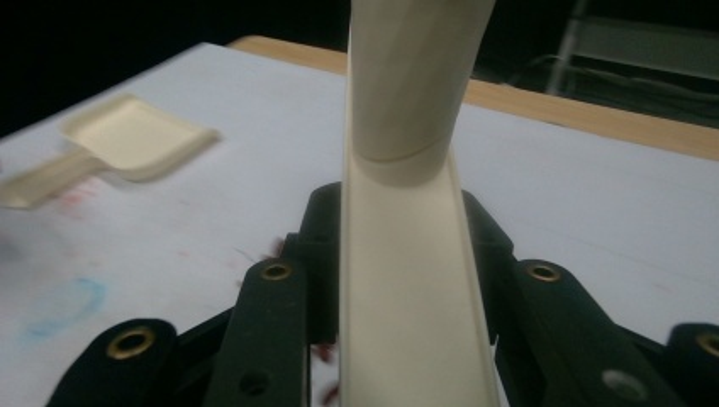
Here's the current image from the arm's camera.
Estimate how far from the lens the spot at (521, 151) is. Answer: Its depth is about 35.4 centimeters.
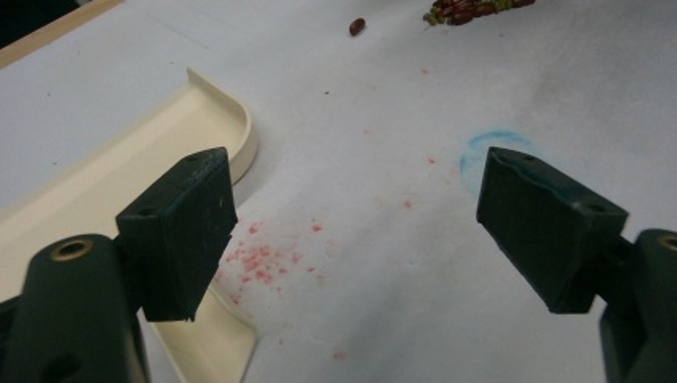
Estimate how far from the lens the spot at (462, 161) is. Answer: Its depth is about 17.6 centimeters.
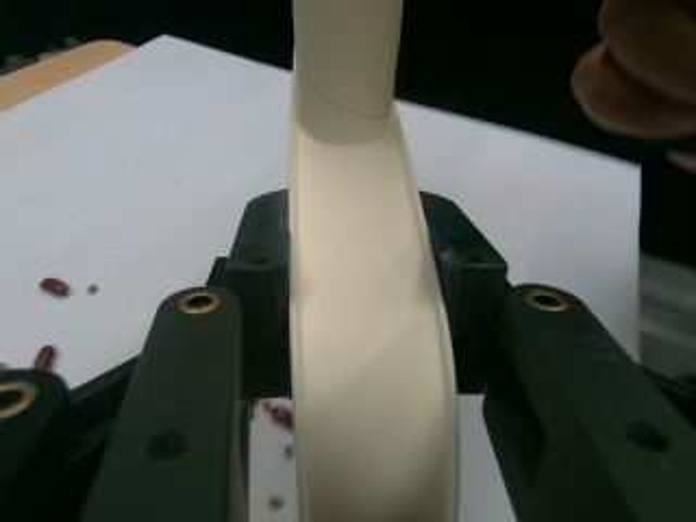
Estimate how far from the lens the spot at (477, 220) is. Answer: Its depth is about 34.0 centimeters.
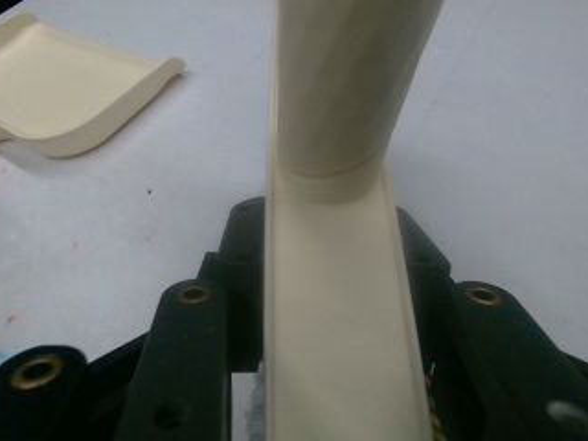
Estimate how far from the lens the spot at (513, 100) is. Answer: Its depth is about 21.5 centimeters.
